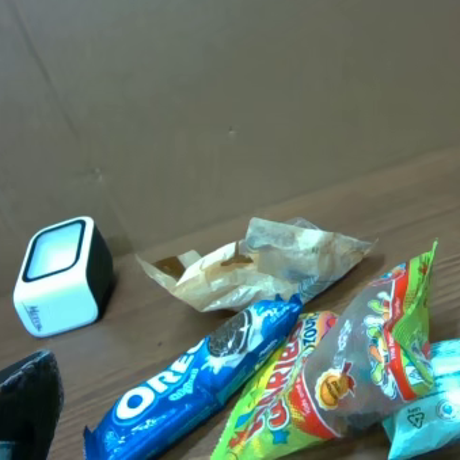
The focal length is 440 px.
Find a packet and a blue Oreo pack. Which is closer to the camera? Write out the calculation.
Packet: at (322, 394), depth ≈ 25.2 cm
Blue Oreo pack: at (168, 405), depth ≈ 31.0 cm
Comparison: 25.2 < 31.0
Closer to the camera: packet
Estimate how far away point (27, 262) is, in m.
0.526
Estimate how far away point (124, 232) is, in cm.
63.7
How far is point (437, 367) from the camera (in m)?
0.261
